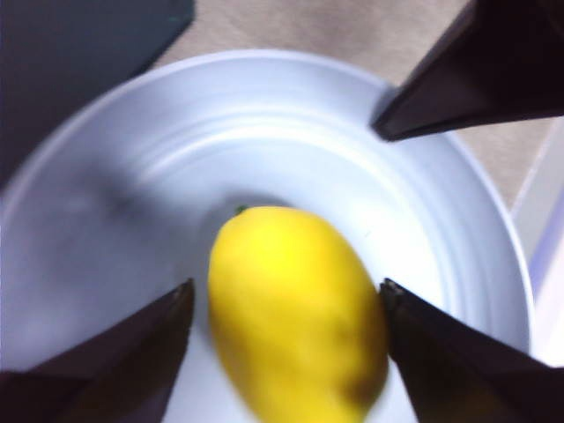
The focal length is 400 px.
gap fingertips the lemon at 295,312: 0.024 m
